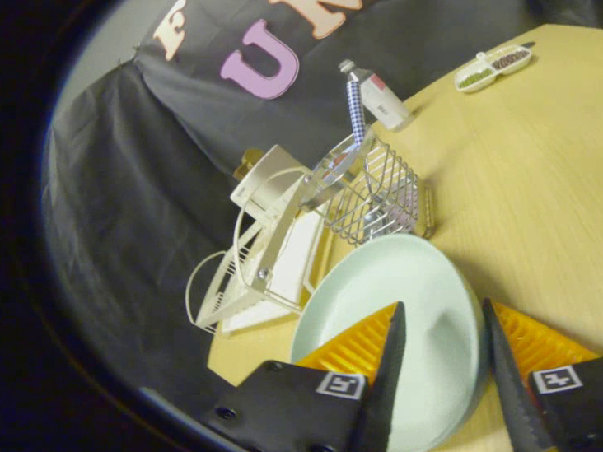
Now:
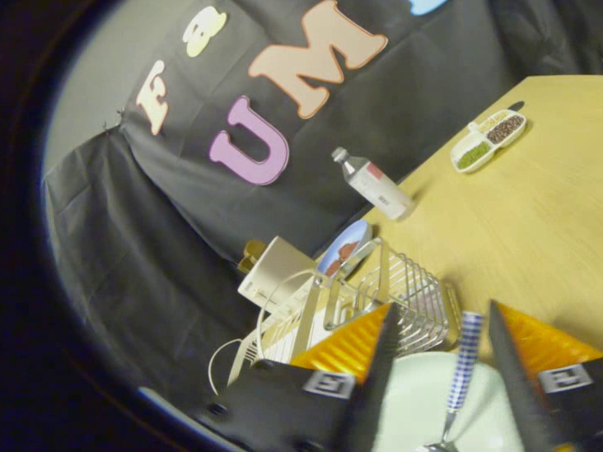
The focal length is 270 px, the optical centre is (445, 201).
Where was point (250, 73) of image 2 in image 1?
[270, 0]
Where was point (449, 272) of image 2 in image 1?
[431, 175]
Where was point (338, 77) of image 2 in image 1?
[357, 4]
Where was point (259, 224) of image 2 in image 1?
[261, 135]
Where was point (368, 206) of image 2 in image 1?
[369, 121]
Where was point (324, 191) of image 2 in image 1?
[329, 107]
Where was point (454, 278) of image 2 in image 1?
[434, 180]
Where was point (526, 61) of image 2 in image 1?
[547, 11]
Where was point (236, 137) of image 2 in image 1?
[249, 56]
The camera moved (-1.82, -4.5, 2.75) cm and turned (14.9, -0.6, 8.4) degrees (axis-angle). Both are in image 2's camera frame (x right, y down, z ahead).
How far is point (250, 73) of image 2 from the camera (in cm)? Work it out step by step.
In image 1: (270, 0)
Lens distortion: too large to triangulate
Depth ≈ 62.7 cm
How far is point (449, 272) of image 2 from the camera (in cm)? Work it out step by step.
In image 1: (431, 175)
Lens distortion: too large to triangulate
Depth ≈ 28.7 cm
